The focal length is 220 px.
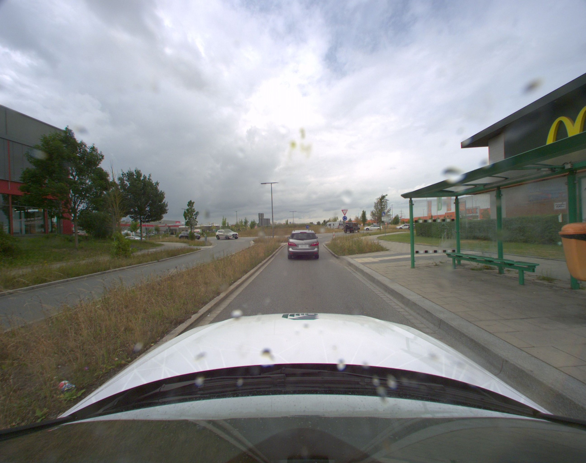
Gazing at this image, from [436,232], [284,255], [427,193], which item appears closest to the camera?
[427,193]

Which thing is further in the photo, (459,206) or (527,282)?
(459,206)

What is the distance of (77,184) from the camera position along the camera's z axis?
53.9ft

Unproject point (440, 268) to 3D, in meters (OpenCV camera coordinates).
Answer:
(4.39, 1.15, 6.73)

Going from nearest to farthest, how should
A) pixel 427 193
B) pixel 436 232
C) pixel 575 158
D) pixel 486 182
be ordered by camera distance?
pixel 575 158 < pixel 486 182 < pixel 427 193 < pixel 436 232

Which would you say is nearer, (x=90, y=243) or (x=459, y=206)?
(x=459, y=206)

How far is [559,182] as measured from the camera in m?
4.33

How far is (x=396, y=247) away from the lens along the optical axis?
542 inches

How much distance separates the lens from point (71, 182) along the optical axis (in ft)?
52.6

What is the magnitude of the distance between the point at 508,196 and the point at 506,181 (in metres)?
0.58

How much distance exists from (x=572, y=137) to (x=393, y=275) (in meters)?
4.37

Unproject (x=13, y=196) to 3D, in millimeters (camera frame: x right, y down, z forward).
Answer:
(-23919, -2817, 18472)

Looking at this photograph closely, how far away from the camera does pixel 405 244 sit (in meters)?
15.4

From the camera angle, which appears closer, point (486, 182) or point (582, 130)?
point (582, 130)

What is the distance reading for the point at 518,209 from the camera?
5208mm

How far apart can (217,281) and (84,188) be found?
718 inches

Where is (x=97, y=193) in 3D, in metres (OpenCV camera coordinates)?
(-17.25, -3.12, 18.93)

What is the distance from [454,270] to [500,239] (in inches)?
51.9

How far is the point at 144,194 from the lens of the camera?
24253mm

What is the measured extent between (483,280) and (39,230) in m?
36.1

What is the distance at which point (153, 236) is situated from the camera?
71451 millimetres

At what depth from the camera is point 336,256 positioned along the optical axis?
40.9ft

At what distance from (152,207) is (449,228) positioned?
2902cm
